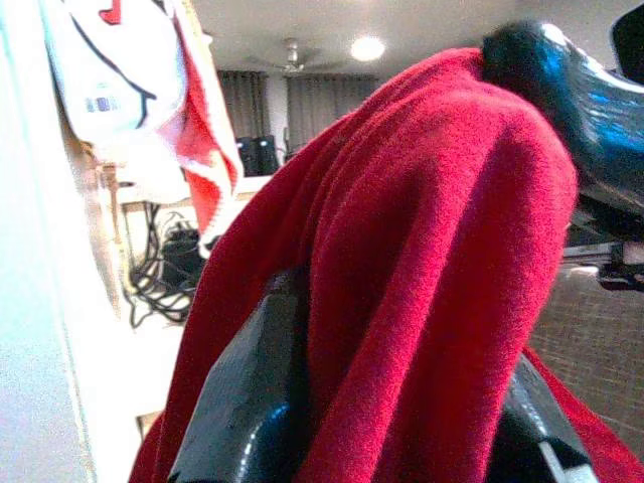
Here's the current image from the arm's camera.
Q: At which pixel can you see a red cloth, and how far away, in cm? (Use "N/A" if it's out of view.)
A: (423, 253), 5.5 centimeters
